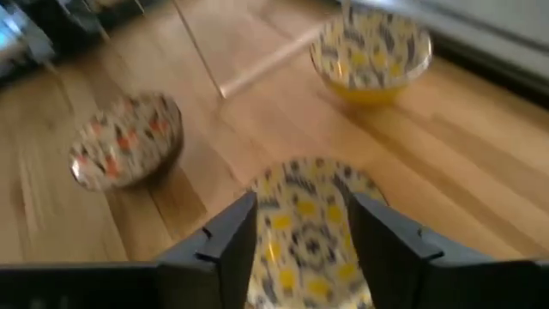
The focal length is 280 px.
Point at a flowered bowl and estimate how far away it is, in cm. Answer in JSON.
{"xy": [130, 136], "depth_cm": 32.9}
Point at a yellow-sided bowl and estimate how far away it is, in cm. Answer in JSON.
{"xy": [371, 51], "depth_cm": 33.2}
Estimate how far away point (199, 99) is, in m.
0.37
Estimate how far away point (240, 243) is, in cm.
7.6
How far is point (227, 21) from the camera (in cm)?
46.6
